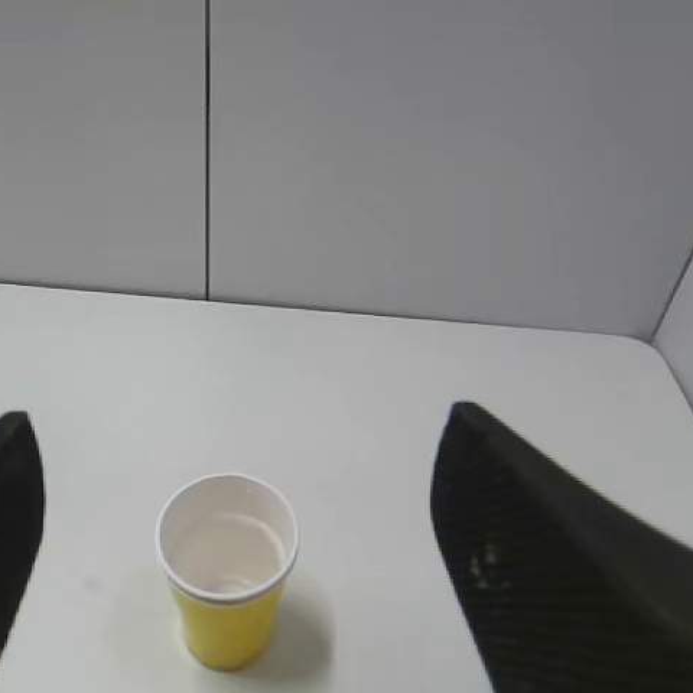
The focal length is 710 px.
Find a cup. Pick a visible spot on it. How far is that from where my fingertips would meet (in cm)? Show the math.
Where the fingertips would meet: pixel (243, 468), depth ≈ 12.1 cm
Cup: pixel (225, 578), depth ≈ 40.3 cm
Forward = object depth - fingertip depth = 40.3 - 12.1 = 28.2 cm
Right of the fingertips ≈ -1.2 cm
Down from the fingertips ≈ 12.1 cm
Distance = √(forward² + right² + down²) = √(28.2² + (-1.2)² + 12.1²) = 30.7 cm
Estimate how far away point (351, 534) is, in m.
0.438
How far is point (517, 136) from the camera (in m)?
0.518
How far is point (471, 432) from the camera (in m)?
0.109
